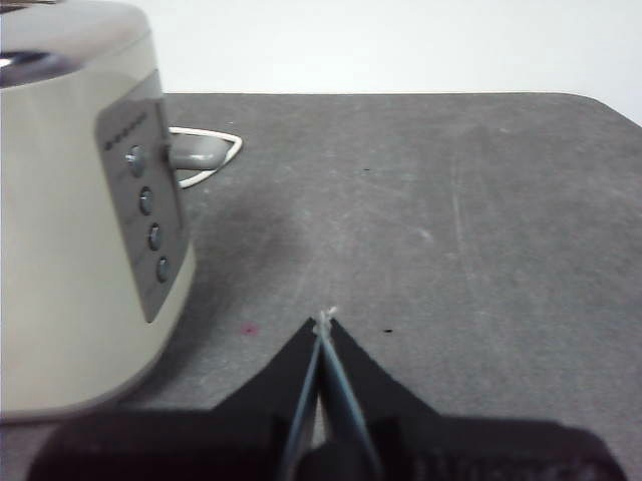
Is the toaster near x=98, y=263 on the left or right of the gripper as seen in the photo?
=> I'd say left.
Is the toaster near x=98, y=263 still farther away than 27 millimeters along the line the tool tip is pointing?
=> Yes
